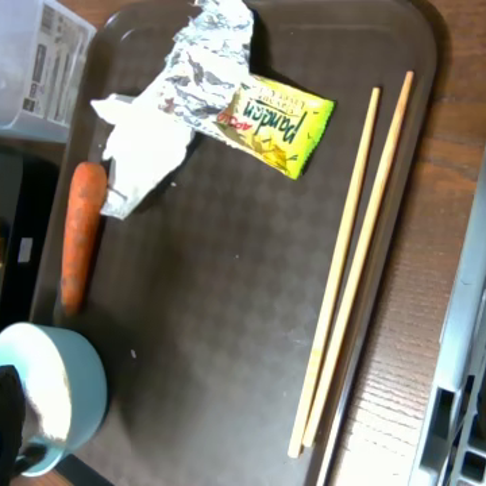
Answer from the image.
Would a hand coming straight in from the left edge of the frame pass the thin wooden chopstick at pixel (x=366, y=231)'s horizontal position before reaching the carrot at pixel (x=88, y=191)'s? no
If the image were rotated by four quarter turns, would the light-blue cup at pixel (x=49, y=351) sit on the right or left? left
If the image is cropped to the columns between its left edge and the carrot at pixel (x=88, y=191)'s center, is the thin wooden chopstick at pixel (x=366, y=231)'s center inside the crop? no
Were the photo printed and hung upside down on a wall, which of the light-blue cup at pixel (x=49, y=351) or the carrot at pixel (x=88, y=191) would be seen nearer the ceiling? the light-blue cup
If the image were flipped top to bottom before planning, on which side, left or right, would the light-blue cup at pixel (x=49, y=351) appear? left
